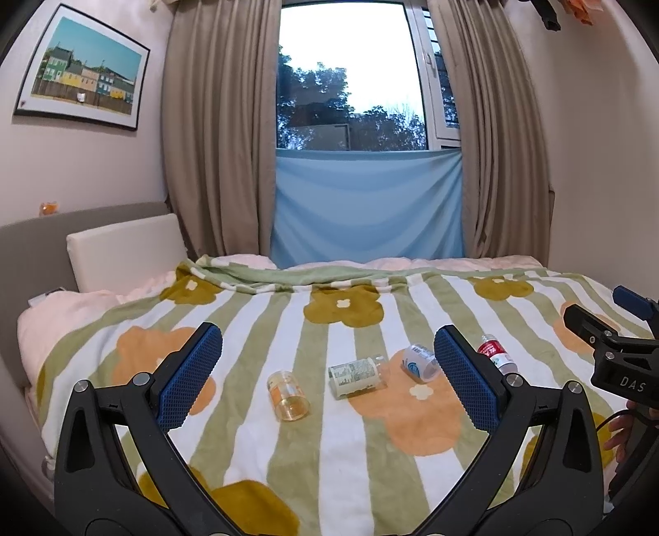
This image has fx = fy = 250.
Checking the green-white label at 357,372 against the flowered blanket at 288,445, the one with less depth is the flowered blanket.
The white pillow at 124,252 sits 73 cm from the camera.
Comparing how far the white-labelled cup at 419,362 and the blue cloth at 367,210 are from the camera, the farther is the blue cloth.
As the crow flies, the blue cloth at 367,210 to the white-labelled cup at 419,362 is 98 cm.
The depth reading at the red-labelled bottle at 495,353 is 40 cm.
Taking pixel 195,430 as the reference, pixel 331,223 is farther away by 102 cm.
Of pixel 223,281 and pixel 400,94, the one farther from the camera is pixel 400,94.
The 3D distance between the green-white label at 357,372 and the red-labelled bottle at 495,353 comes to 28 cm.
